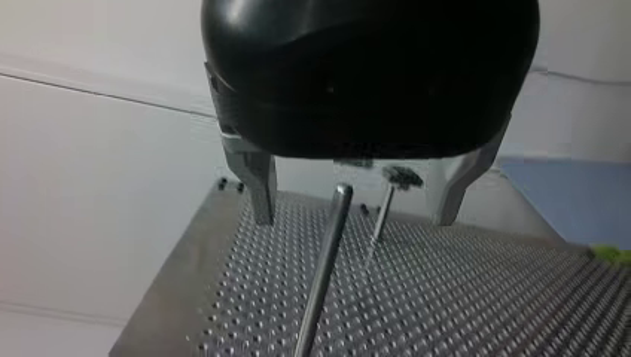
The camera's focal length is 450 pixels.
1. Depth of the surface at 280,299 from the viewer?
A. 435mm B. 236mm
A
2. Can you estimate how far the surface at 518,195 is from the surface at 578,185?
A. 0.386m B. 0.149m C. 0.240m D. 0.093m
B
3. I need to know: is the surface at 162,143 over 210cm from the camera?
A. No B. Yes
A
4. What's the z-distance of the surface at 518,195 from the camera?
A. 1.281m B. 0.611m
A
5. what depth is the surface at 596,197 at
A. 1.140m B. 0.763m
A
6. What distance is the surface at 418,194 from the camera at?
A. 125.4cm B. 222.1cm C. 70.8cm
A
